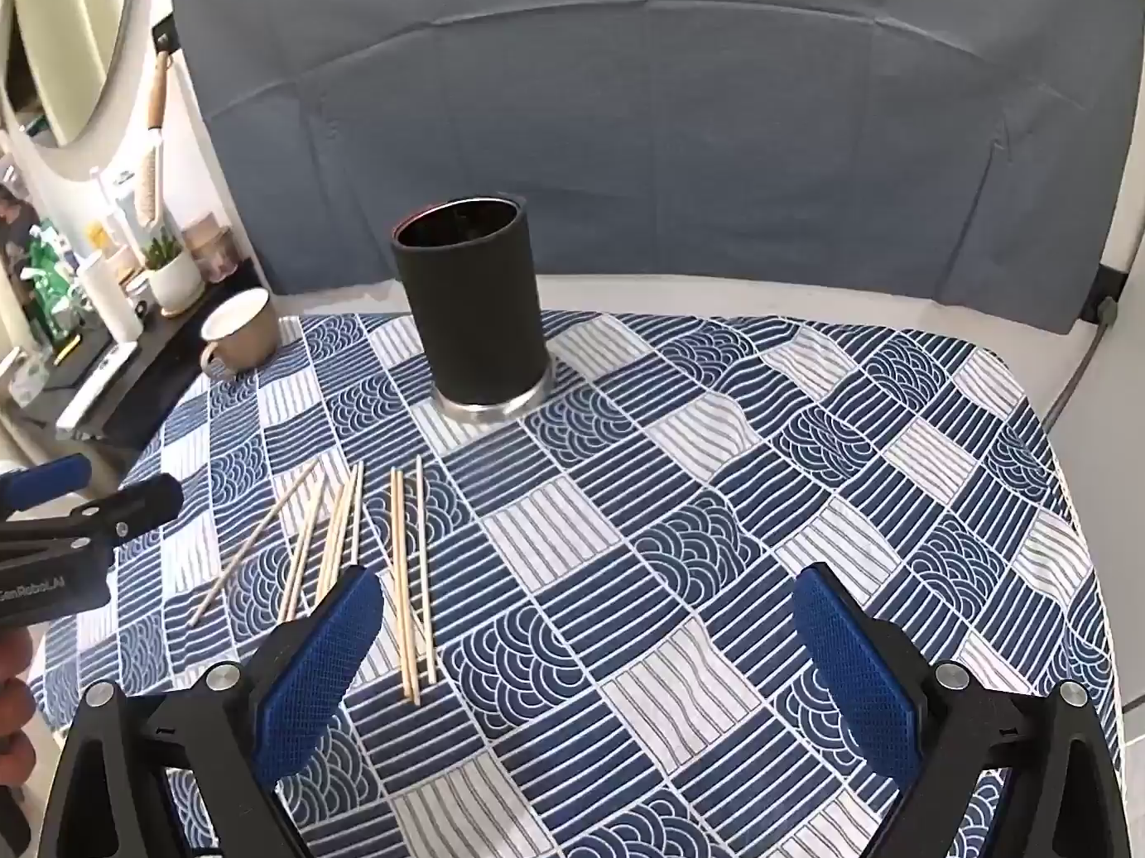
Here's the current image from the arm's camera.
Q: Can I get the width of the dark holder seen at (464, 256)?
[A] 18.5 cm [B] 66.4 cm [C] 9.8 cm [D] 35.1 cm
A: C
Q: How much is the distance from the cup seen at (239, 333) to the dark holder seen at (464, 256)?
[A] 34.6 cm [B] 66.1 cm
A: A
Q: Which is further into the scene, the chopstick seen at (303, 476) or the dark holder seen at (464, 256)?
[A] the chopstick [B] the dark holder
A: A
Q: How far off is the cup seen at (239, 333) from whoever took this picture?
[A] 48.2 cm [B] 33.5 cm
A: A
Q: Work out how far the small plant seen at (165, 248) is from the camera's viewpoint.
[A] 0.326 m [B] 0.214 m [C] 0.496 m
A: C
